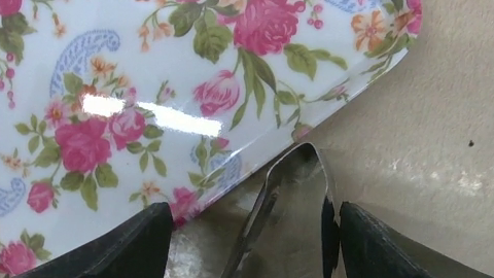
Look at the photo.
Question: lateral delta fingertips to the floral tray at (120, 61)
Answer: 6 cm to the left

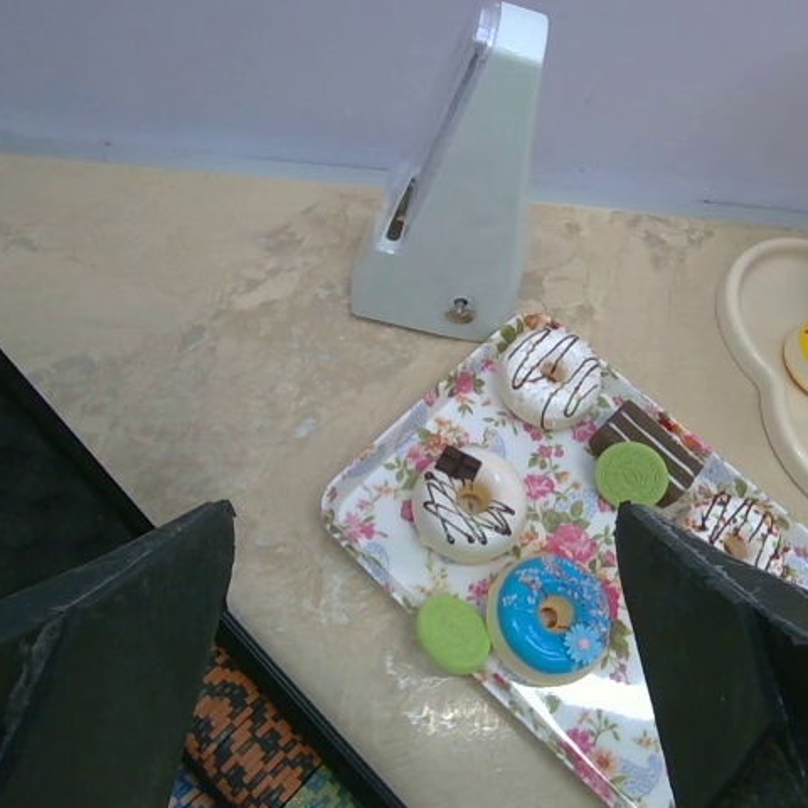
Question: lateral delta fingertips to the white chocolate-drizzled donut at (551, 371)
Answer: 7 cm to the right

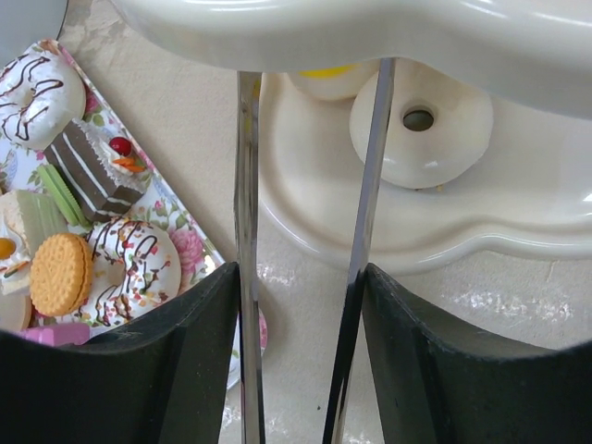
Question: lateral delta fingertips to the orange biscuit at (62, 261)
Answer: 14 cm to the left

